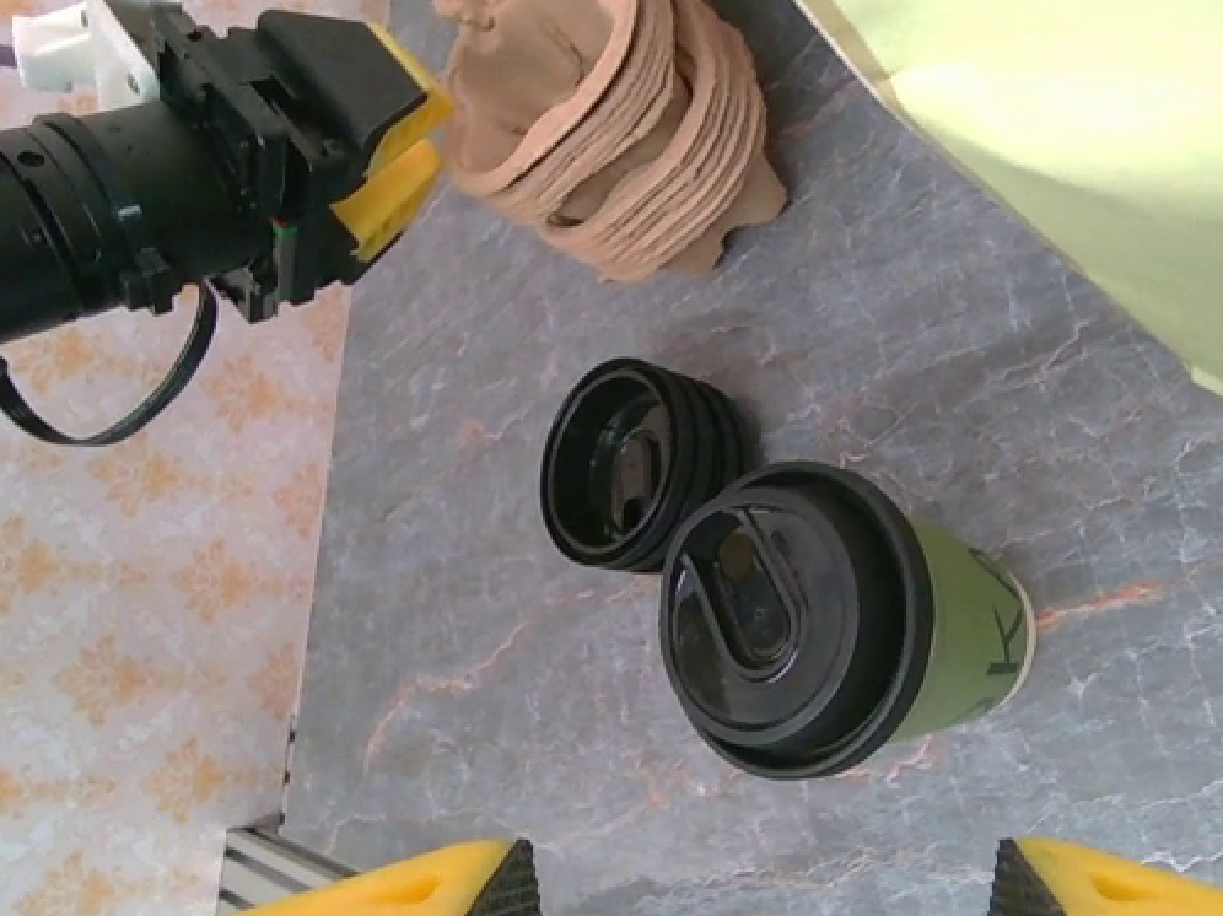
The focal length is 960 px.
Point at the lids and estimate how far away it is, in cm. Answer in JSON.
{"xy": [627, 462], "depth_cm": 42.2}
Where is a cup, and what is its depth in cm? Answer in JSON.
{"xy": [799, 615], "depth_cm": 25.6}
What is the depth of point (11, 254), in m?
0.271
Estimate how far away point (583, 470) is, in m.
0.439
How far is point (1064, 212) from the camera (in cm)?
14.8
